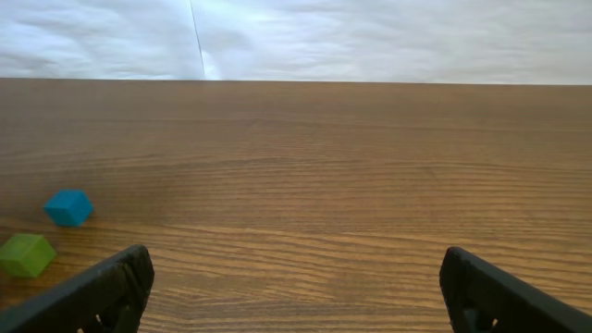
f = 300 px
* **lateral correction for the blue cube near (68, 207):** Left
* **fingertip-to-green cube near (28, 252) lateral offset:** Left: 0.225 m
* **the green cube near (28, 252) along-axis offset from the gripper tips:** 0.111 m
* **jaw tips to the blue cube near (68, 207) forward along the gripper's axis:** 0.168 m
